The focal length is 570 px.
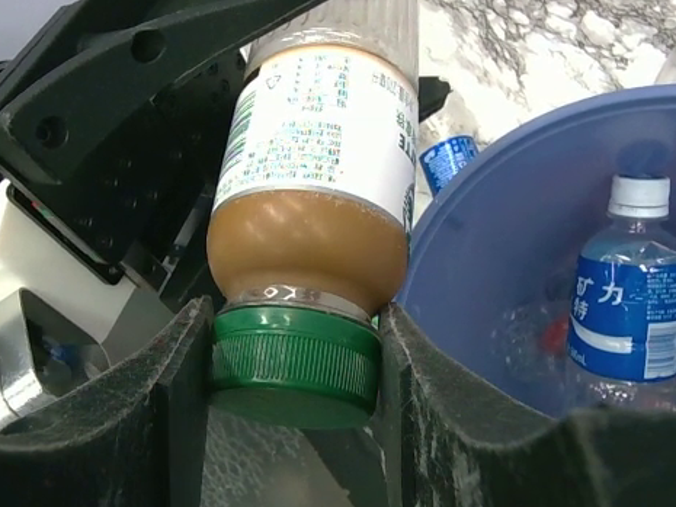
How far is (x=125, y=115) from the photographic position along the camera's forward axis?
0.480 ft

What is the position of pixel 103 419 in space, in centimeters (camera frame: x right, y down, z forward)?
(-3.1, 2.2, 7.4)

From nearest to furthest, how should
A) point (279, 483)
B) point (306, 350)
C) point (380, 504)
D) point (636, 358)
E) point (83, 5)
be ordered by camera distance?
point (380, 504) → point (306, 350) → point (83, 5) → point (636, 358) → point (279, 483)

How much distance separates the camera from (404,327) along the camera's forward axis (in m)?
0.119

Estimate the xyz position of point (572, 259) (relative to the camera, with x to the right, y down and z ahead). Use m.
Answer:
(0.167, 0.004, 0.410)

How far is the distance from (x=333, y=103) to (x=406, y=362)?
6.7 centimetres

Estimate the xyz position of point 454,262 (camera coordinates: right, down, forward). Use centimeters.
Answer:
(6.6, 0.5, 32.5)

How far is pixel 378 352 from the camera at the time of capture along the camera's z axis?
4.10 inches

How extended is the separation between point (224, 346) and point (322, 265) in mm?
29

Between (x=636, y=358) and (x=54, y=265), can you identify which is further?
(x=636, y=358)

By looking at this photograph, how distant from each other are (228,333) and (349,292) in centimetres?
2.9

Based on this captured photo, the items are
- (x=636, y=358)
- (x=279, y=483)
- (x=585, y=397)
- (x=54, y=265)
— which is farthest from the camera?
(x=279, y=483)

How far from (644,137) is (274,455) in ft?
1.639

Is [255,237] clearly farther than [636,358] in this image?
No

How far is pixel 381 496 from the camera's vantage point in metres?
0.084

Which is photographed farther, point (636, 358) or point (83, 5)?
point (636, 358)

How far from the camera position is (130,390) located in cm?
8.8

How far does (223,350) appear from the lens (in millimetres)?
106

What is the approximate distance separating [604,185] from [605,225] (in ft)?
0.081

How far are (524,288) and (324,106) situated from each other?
0.332 metres

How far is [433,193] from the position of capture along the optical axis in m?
0.541

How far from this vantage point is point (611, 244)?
33.0 centimetres

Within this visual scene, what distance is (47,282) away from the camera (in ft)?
0.556
